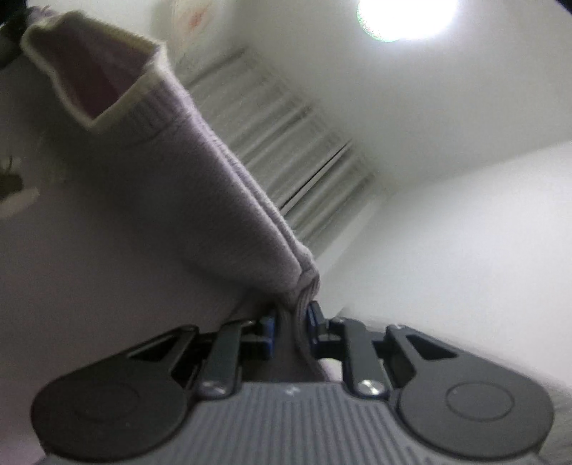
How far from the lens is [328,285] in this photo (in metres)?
2.51

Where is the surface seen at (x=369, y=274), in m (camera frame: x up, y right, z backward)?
(-0.211, 0.617, -2.048)

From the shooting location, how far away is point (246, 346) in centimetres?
8.5

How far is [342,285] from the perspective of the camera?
2266 mm

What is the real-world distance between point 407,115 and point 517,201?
1.22 m

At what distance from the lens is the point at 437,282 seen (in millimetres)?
1339

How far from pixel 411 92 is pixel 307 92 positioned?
1.22 m

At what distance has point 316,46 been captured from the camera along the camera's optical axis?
76.32 inches

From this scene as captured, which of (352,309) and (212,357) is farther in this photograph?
(352,309)

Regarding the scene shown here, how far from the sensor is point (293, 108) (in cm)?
262.3

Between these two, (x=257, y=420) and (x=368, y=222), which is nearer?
(x=257, y=420)

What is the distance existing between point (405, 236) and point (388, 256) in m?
0.23

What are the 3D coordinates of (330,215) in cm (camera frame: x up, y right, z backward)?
(32.8, 40.6, -272.9)

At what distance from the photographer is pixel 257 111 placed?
2.51 meters

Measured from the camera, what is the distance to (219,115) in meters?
2.39

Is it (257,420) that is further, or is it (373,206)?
(373,206)

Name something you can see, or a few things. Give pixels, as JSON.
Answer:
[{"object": "ceiling lamp", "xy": [404, 18]}]

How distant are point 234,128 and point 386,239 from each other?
5.950 ft
